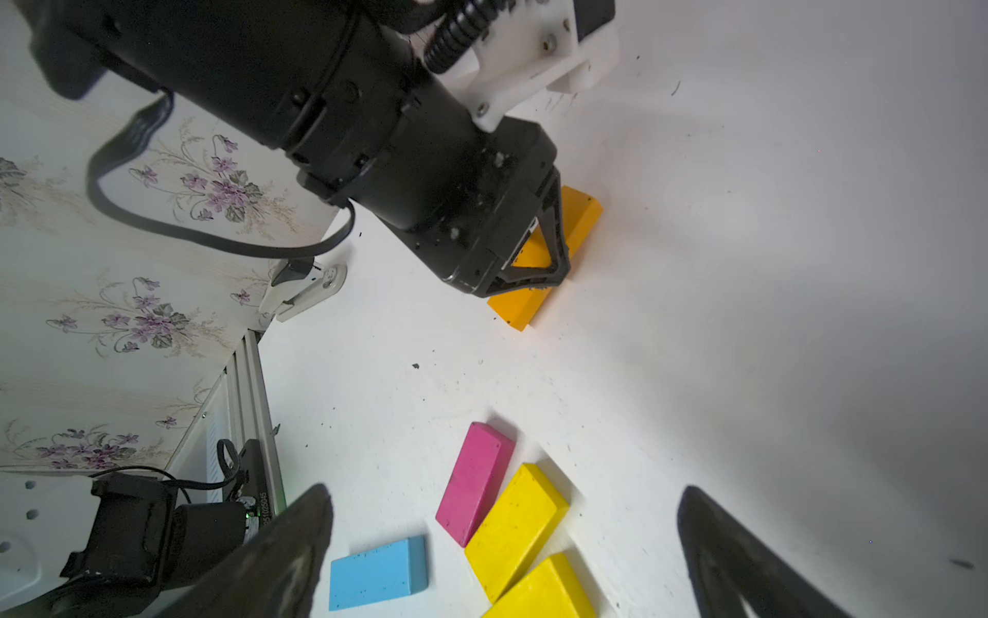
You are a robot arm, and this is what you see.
Seen from the wrist camera, the blue block seen at (382, 573) sits off the gripper axis vertically, at 0.161 metres down.
The separation between the fingertips and the magenta block seen at (485, 453) measures 0.119 metres.
With the gripper as reference, the blue block seen at (382, 573) sits to the left.
The along-axis distance from the fingertips to the blue block seen at (382, 573) works out to 0.068 metres.
